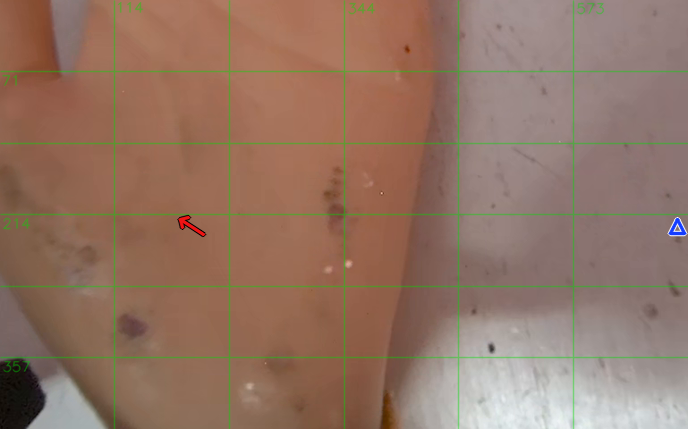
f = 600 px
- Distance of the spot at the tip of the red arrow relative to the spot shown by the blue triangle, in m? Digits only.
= 0.093
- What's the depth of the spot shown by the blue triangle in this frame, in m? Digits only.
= 0.110
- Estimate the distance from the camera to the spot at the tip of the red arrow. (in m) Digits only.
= 0.110
